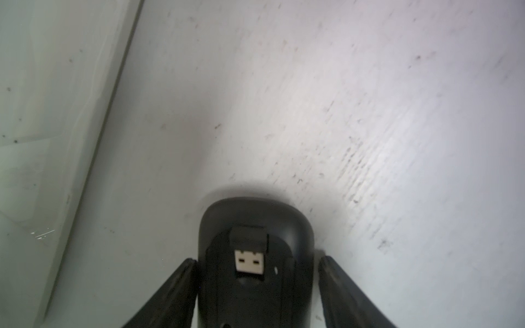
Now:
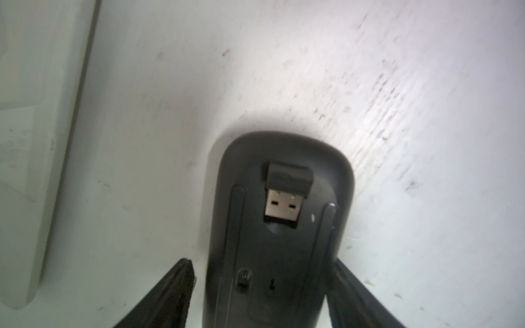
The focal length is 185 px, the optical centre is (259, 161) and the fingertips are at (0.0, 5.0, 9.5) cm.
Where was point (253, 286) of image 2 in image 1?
out of view
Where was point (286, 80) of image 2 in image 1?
[268, 149]
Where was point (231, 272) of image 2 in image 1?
[215, 326]
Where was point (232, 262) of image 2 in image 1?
[214, 316]
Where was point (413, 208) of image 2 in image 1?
[386, 264]
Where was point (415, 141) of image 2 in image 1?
[383, 205]
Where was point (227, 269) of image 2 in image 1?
[210, 323]
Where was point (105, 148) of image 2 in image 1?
[112, 199]
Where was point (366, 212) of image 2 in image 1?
[344, 266]
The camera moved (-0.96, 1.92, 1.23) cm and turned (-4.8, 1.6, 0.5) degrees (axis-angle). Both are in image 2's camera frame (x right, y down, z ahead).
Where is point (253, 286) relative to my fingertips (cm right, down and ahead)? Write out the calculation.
Same point in image 1: out of view, so can't triangulate
Depth by eye ≈ 7.6 cm
Right of the camera ≈ -0.2 cm
Down from the camera ≈ 4.8 cm
From the fingertips = (right, down, depth) - fingertips = (-0.2, 4.8, 7.6) - (0.0, 5.0, 9.5) = (-0.2, -0.2, -1.9) cm
If I closed now, would that point be between the fingertips? maybe
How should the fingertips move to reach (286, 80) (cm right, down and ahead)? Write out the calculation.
Same point in image 1: (268, 149)
Lens distortion: small
Corrected for the turn = (268, 149) rotated by (4.8, -1.6, -0.5) degrees = (263, 133)
Parallax in y = 133 - 80 = 53 px
Pixels from centre = 133 - 161 = -28 px
Depth = (focal length · move down - pixels from centre · move ahead) / parallax = (185 · 1.92 - (-28) · 1.23) / 53 = (355.2 - (-34.44)) / 53 = 389.64 / 53 = 7.4 cm
Right of the camera ≈ 1.1 cm
Down from the camera ≈ -3.0 cm
From the fingertips = (right, down, depth) - fingertips = (1.1, -3.0, 7.4) - (0.0, 5.0, 9.5) = (1.1, -8.0, -2.1) cm
If I closed now, would that point be between the fingertips? no
